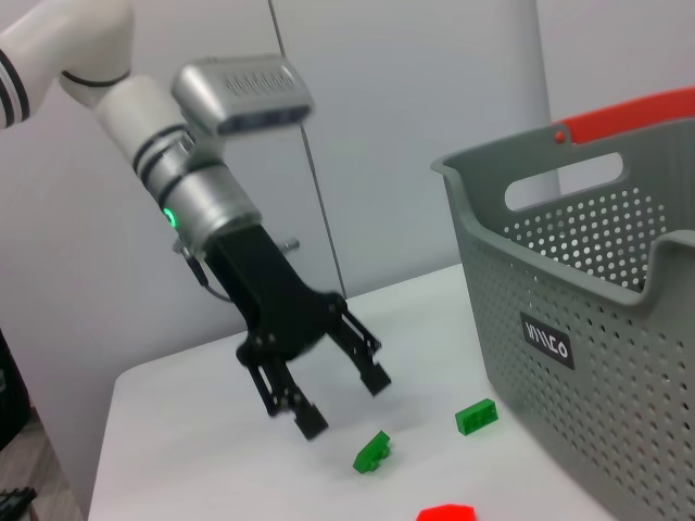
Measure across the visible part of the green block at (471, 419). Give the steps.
True span ≈ 3.4 cm
Edge pixels: (458, 426), (495, 407)
Span in the image = √((495 − 458)² + (426 − 407)²) = 42 px
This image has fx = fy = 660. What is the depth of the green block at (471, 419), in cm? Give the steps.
Distance = focal length × true span / span in the image = 660 × 3.4 / 42 = 53.4 cm
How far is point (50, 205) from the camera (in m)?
0.762
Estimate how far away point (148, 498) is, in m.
0.534
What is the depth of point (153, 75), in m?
0.746
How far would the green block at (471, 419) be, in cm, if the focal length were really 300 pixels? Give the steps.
Distance = focal length × true span / span in the image = 300 × 3.4 / 42 = 24.3 cm
